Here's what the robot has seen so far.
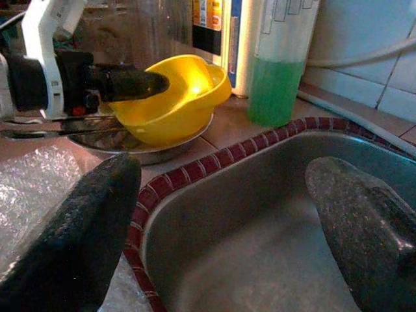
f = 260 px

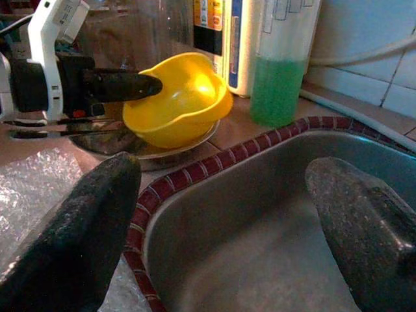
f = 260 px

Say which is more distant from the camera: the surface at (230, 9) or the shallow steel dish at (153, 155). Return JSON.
{"value": "surface at (230, 9)"}
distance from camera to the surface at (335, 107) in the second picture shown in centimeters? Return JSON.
{"value_cm": 37.0}
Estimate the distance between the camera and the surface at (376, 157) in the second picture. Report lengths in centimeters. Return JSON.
{"value_cm": 32.6}
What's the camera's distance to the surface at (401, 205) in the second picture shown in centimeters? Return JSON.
{"value_cm": 6.4}
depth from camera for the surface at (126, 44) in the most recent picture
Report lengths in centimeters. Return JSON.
{"value_cm": 40.5}
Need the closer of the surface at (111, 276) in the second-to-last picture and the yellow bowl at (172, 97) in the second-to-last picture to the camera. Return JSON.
{"value": "surface at (111, 276) in the second-to-last picture"}
